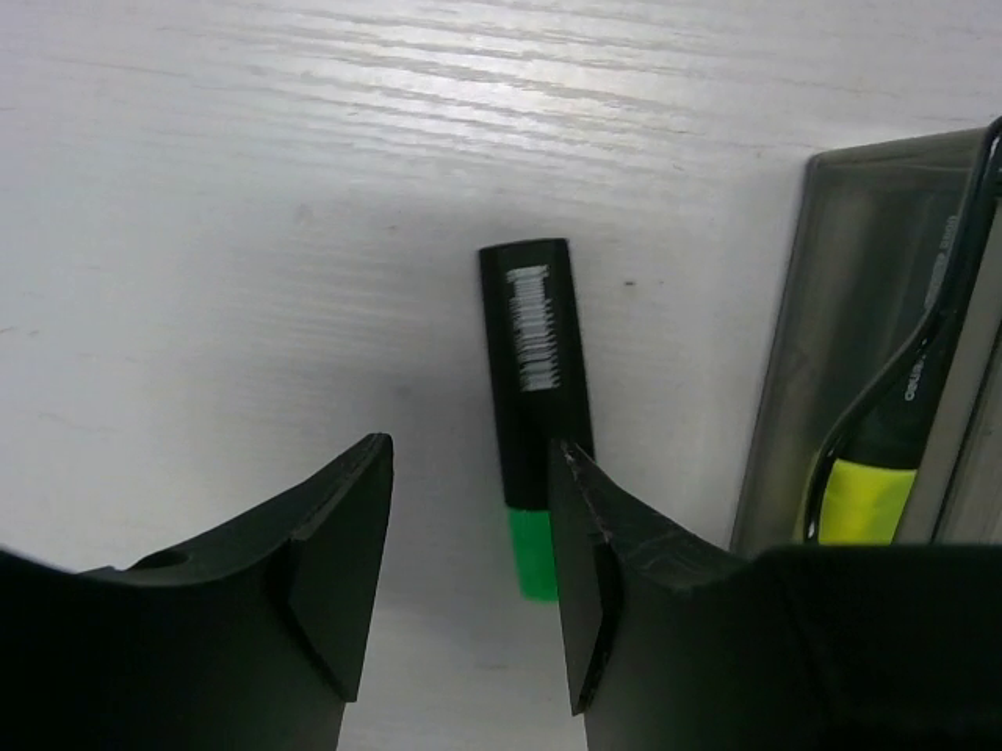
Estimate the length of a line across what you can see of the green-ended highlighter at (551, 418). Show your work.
Actual span ≈ 2.5 cm
Opposite edges: (497, 425), (588, 415)
Span in pixels = √((588 − 497)² + (425 − 415)²) = 92 px
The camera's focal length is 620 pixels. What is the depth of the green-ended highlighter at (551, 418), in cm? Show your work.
Depth = focal length × actual span / span in pixels = 620 × 2.5 / 92 = 16.8 cm
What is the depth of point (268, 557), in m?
0.076
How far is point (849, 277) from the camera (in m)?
0.165
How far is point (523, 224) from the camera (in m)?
0.163
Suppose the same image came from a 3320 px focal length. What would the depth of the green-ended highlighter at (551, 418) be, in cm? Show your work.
Depth = focal length × actual span / span in pixels = 3320 × 2.5 / 92 = 90.2 cm
